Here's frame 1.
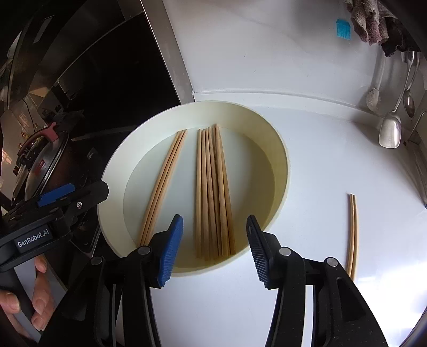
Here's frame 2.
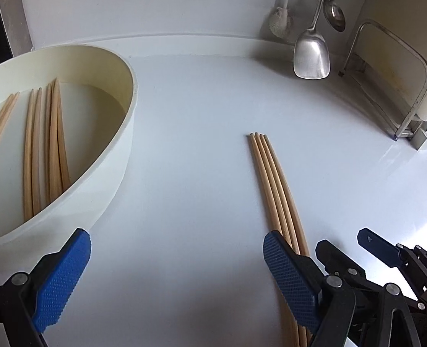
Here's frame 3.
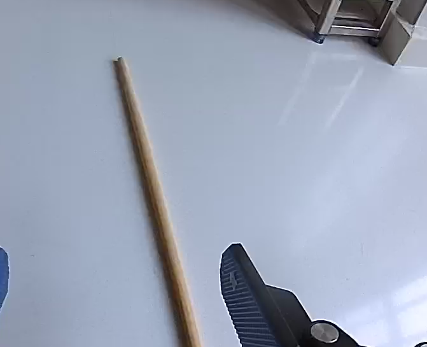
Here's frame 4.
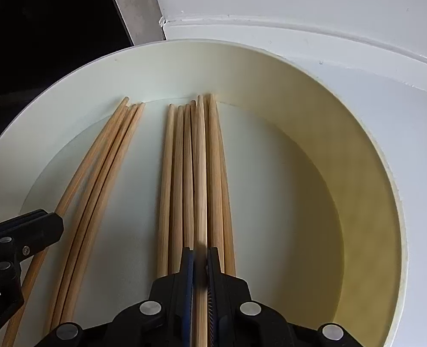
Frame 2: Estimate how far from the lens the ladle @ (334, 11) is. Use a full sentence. Along the camera's viewing axis, the ladle @ (334, 11) is 319 mm out.
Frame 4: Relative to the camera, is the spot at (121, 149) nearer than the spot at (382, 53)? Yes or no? yes
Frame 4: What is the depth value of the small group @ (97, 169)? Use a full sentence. From the lens, the small group @ (97, 169) is about 194 mm away.
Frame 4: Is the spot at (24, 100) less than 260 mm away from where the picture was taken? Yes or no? no
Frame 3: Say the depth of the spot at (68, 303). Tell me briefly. The depth of the spot at (68, 303) is 183 mm.
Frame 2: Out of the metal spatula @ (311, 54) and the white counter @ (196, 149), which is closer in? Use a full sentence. Between the metal spatula @ (311, 54) and the white counter @ (196, 149), the lens is nearest to the white counter.
